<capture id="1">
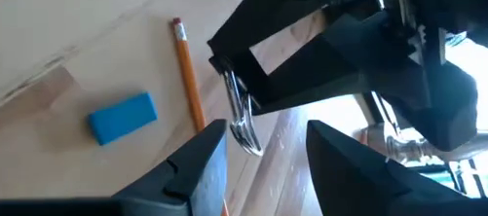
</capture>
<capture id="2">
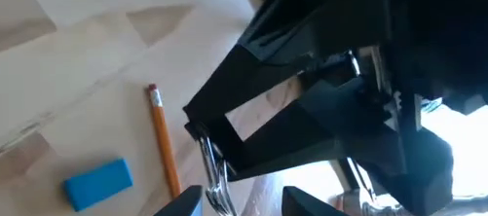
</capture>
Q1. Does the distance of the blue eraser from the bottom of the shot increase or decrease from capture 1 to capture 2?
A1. decrease

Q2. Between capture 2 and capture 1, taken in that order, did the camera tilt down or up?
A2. down

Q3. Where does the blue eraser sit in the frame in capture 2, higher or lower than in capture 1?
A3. lower

